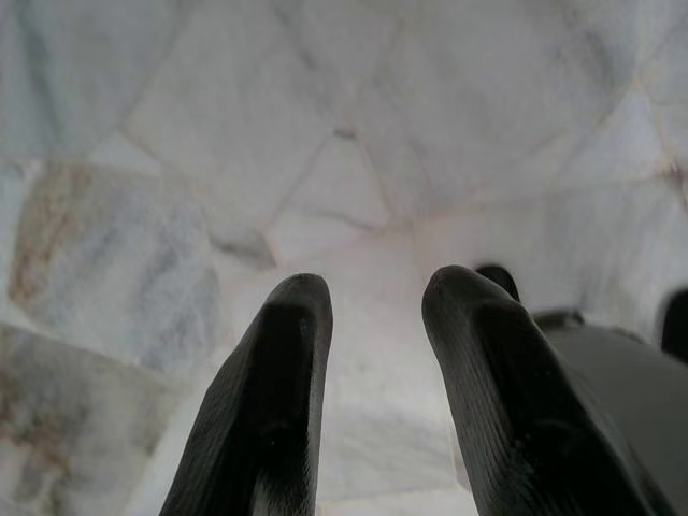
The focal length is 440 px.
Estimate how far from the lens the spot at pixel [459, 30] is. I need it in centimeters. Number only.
63.0
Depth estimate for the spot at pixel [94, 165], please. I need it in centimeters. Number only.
77.8
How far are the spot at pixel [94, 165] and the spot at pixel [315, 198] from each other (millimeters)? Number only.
425
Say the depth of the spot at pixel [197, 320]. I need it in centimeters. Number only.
72.0
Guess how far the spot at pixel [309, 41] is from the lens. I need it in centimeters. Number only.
66.8
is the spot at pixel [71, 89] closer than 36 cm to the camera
no
